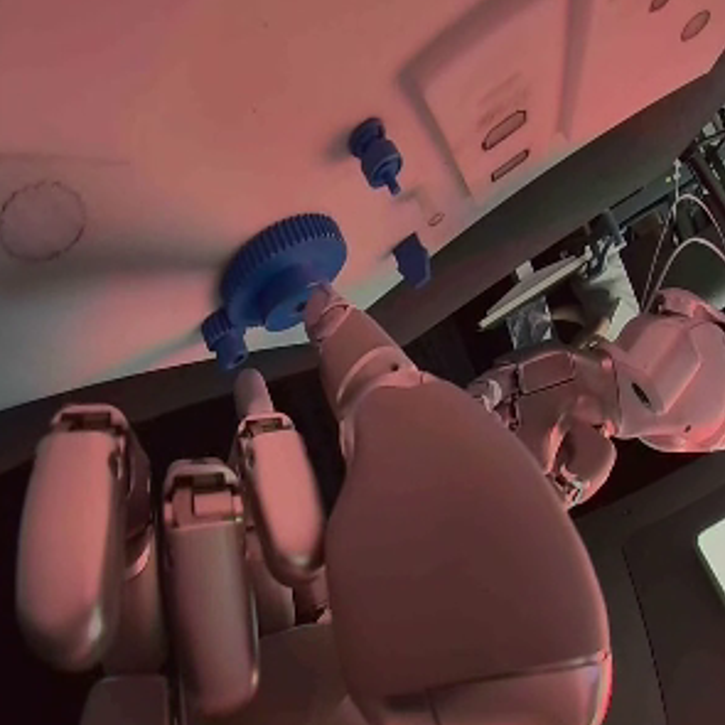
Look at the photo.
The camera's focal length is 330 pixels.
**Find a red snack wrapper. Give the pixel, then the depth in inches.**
I can't spot any red snack wrapper.

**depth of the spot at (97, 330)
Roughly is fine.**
The depth of the spot at (97, 330) is 4 inches.

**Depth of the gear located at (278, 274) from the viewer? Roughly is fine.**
Looking through the camera, the gear located at (278, 274) is about 5 inches away.

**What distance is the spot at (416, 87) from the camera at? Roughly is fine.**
By my estimate, the spot at (416, 87) is 4 inches from the camera.

